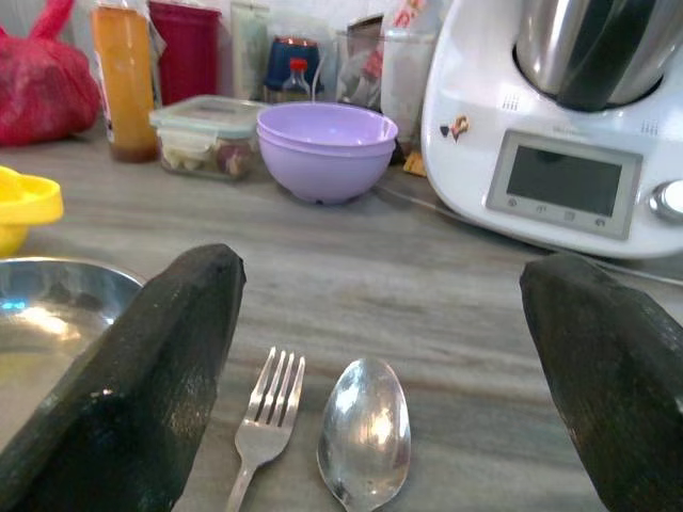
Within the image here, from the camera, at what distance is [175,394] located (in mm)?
65

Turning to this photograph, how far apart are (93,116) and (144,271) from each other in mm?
340

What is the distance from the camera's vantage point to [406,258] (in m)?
0.359

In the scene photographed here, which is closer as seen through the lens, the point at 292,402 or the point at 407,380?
the point at 292,402

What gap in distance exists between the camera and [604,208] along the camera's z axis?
0.374 meters

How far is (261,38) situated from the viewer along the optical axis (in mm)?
628

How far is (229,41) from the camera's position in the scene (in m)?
0.643

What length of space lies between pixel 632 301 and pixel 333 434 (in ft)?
0.468

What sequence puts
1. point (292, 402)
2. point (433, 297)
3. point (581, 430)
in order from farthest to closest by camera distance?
point (433, 297)
point (292, 402)
point (581, 430)

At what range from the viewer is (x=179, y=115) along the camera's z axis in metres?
0.450

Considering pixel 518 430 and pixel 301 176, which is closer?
pixel 518 430

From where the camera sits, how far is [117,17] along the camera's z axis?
0.418m

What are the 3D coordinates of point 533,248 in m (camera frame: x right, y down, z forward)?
(0.184, 0.001, 0.405)

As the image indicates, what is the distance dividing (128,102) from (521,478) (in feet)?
1.562

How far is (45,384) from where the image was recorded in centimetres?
19.9

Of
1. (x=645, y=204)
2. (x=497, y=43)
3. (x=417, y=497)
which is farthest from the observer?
(x=497, y=43)

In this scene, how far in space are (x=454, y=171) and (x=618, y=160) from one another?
144 mm

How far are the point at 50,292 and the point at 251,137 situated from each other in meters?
0.262

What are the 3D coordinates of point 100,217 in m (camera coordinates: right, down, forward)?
(-0.199, -0.025, 0.358)

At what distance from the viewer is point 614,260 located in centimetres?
39.0

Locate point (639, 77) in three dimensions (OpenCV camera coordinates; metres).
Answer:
(0.277, -0.156, 0.392)

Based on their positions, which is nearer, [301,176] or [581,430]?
[581,430]

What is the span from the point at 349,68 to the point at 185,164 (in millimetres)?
284
